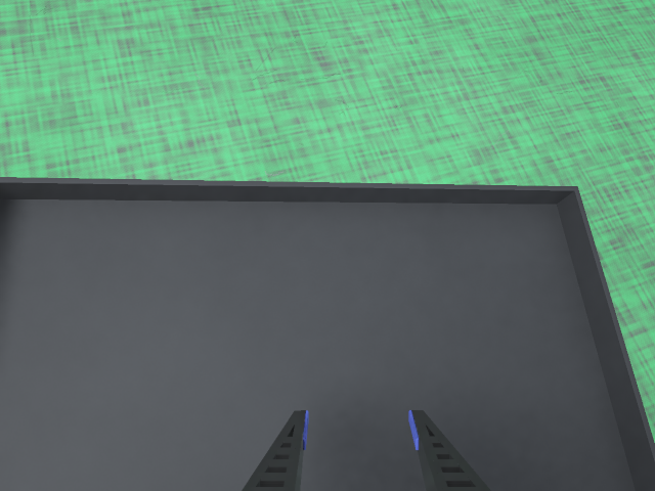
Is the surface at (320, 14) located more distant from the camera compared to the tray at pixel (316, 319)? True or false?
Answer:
True
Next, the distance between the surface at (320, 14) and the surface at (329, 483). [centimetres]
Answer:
28.4
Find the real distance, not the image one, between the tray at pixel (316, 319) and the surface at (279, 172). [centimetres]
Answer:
8.8
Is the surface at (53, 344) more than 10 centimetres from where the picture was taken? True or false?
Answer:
True
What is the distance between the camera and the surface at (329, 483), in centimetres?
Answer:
20.1
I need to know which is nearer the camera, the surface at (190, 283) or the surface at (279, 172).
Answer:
surface at (190, 283)
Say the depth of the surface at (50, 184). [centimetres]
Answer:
21.6
